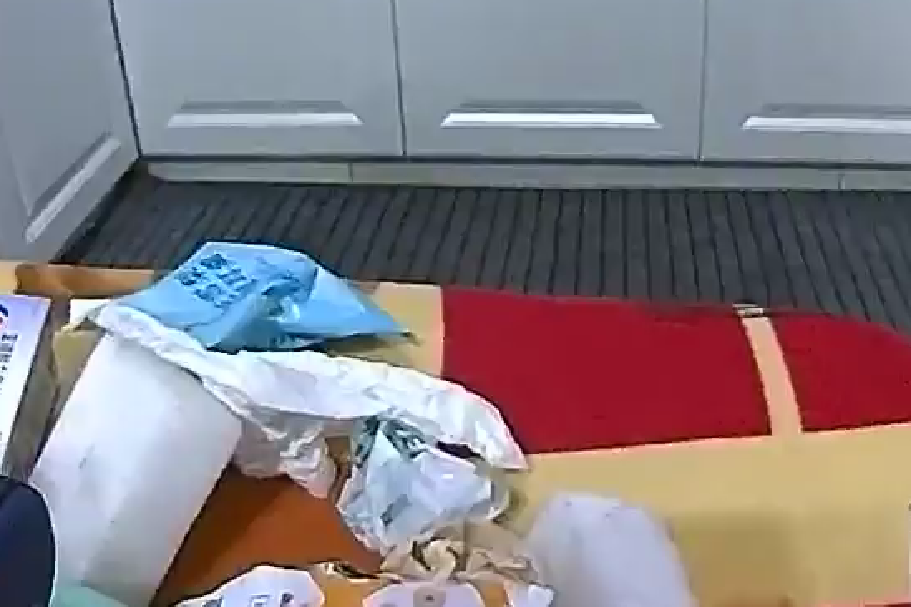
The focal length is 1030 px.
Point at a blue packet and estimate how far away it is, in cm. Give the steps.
Position in the image: (243, 297)
Endpoints: (128, 296), (362, 296)
Size in pixels = 362 - 128 = 234 px
Physical size ~ 9.2 cm
Distance = focal length * physical size / size in pixels = 1030 * 9.2 / 234 = 40.5 cm
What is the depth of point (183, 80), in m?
1.593
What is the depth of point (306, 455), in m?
0.337
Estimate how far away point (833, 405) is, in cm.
37.5
